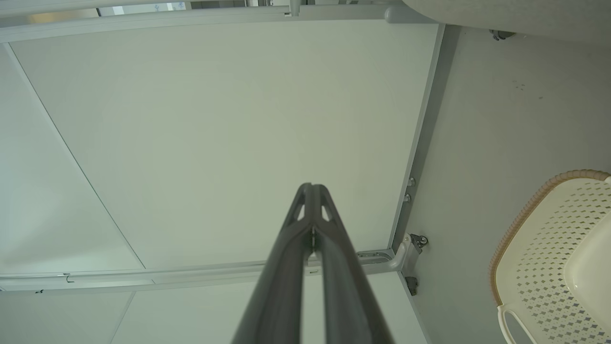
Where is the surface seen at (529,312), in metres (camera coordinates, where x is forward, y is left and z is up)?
(0.380, -0.384, -0.242)

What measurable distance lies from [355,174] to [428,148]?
11.13 inches

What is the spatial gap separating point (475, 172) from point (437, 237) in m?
0.310

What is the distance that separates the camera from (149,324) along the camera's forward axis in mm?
874

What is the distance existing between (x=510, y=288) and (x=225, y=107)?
801 millimetres

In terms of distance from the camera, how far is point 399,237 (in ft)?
3.598

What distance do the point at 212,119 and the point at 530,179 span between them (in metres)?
0.831

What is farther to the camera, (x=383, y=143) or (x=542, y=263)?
(x=383, y=143)

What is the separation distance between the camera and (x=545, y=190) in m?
0.320

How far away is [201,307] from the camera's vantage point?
0.921 m

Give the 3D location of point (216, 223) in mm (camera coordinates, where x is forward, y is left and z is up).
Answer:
(964, 363, -215)

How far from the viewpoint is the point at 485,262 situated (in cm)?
62.5

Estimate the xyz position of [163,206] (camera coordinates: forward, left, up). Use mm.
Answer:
(900, 544, -137)

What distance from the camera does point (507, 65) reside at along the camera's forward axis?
515 mm

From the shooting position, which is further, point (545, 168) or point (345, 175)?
point (345, 175)

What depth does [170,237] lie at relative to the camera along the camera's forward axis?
0.990 m

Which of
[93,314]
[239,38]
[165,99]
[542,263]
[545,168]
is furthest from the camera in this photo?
[93,314]

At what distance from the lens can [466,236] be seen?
0.694 metres

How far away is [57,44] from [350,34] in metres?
0.790

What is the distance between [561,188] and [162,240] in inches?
48.12

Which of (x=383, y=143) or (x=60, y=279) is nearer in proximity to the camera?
(x=383, y=143)

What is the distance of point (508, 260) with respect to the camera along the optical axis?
408mm

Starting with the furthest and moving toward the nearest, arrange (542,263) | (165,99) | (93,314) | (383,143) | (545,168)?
(93,314), (383,143), (165,99), (545,168), (542,263)
